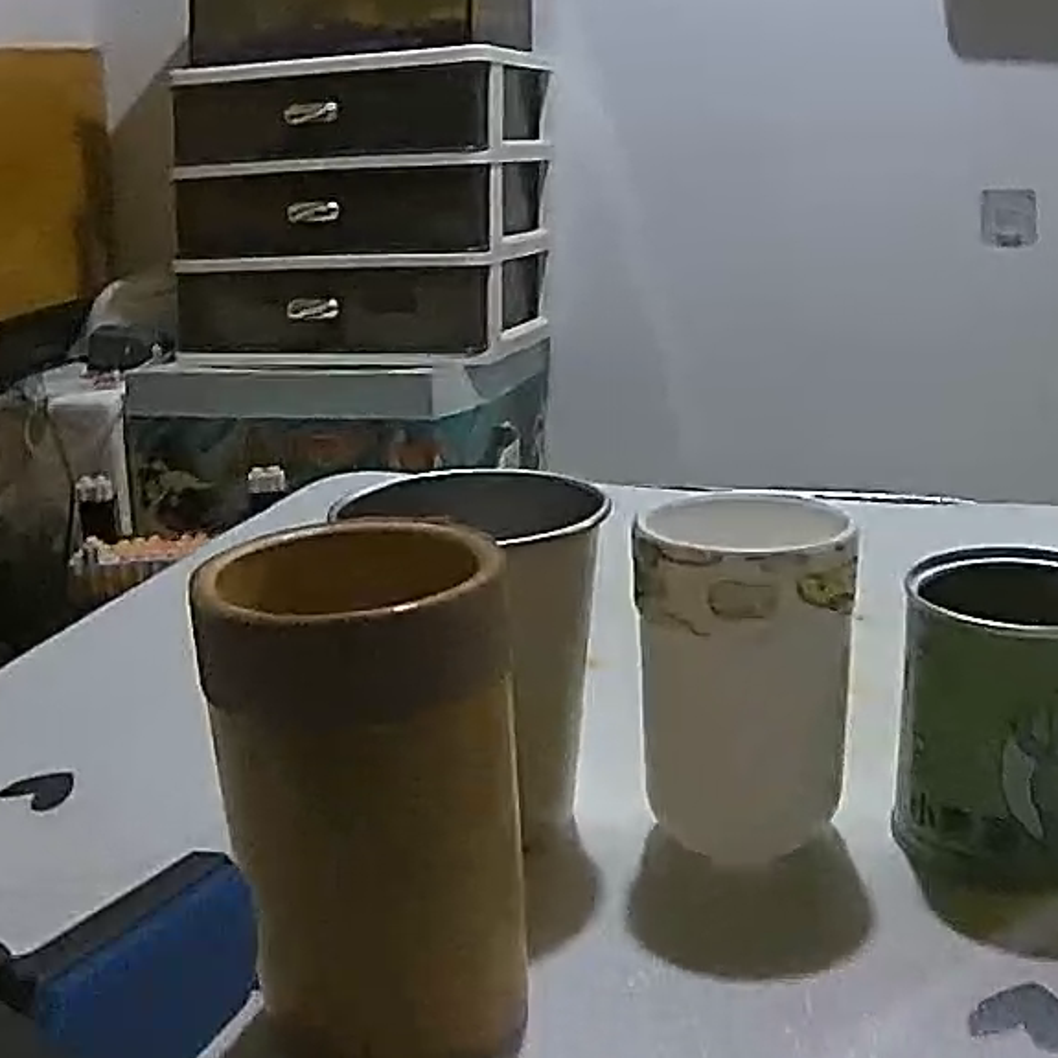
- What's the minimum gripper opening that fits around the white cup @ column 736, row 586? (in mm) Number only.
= 57
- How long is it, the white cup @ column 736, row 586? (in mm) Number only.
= 109
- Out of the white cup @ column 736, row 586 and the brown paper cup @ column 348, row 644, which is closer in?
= brown paper cup
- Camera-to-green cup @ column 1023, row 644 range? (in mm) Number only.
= 364
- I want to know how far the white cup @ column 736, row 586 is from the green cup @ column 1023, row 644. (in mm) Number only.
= 79
